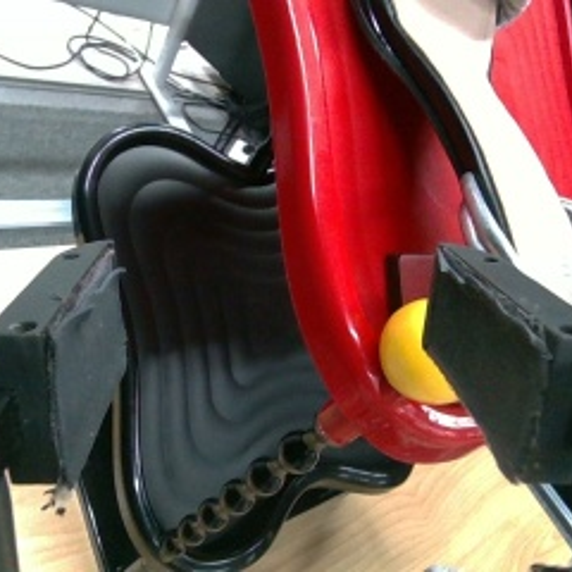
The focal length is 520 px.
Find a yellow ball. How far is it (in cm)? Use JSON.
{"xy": [413, 375], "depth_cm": 14.9}
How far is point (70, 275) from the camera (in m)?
0.088
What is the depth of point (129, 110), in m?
1.845
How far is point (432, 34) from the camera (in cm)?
19.8
